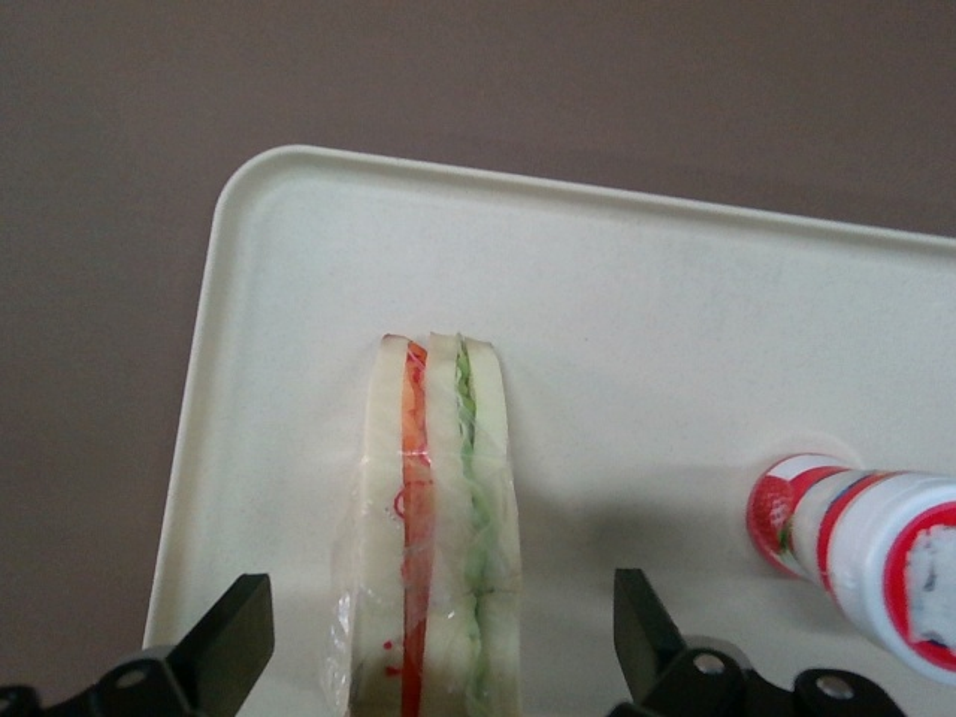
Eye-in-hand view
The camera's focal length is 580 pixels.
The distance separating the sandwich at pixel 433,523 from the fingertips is 0.3 inches.
